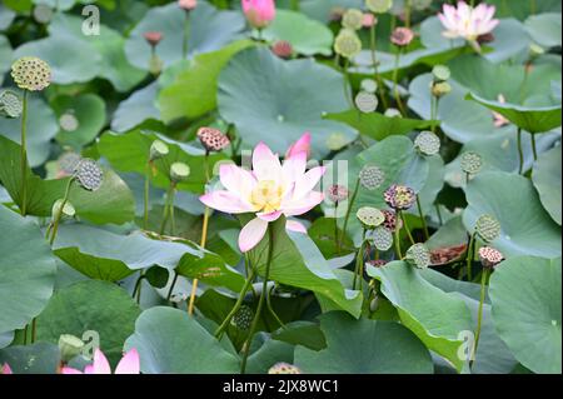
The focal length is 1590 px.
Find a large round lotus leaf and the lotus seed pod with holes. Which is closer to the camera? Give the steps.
Large round lotus leaf: at (283, 100), depth ≈ 441.4 cm
Lotus seed pod with holes: at (31, 74), depth ≈ 304.8 cm
Comparison: 304.8 < 441.4
Closer: lotus seed pod with holes
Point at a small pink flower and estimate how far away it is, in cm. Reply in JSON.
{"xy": [268, 190], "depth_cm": 285.6}
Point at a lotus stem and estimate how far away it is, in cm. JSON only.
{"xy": [260, 300], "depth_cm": 296.9}
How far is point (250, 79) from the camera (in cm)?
442.5
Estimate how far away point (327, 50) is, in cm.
520.9
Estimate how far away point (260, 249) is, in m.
2.891
